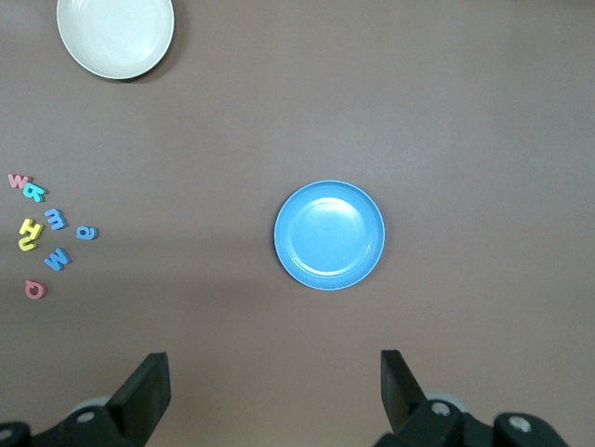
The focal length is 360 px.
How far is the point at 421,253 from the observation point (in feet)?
2.179

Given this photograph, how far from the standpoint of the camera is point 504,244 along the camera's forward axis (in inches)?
26.06

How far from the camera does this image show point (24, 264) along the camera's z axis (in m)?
0.668

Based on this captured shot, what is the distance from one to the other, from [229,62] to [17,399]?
75.7cm

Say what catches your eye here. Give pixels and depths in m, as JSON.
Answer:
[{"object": "empty beige plate", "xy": [116, 34], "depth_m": 0.625}, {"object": "empty blue plate", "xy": [329, 234], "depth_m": 0.657}]

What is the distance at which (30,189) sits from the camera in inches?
25.53

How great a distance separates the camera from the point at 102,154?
0.648 meters

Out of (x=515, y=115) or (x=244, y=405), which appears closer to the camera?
(x=515, y=115)

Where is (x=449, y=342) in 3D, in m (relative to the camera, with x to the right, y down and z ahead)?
(0.285, 0.223, 0.681)

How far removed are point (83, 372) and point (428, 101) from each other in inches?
32.43

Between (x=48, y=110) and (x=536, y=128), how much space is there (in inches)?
34.60

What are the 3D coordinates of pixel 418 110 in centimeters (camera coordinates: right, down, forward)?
(21.3, -20.4, 64.0)

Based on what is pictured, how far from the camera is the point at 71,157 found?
2.128 feet

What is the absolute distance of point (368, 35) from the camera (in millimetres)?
628

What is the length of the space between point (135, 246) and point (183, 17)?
1.370 ft

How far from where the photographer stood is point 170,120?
642mm

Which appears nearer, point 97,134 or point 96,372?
point 97,134
